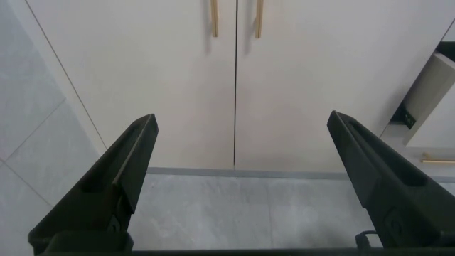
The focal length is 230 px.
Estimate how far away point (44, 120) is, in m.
0.54
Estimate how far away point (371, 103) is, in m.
0.57
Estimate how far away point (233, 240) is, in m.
0.71
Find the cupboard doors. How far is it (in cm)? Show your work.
Location: (306, 85)
Edge pixels: (237, 86), (411, 86)
Apparent size = 411 - 237 = 174 px
Real size ≈ 40.4 cm
Depth = focal length × real size / apparent size = 230 × 40.4 / 174 = 53.4 cm
